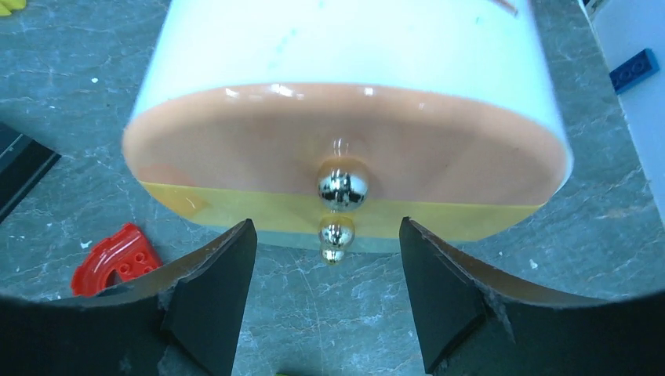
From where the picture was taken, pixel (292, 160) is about 0.14m away.
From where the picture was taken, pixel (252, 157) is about 0.14m away.
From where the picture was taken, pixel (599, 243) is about 0.35m away.
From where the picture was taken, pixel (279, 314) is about 0.32m away.
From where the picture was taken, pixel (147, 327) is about 0.06m away.
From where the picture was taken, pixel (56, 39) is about 0.43m away.
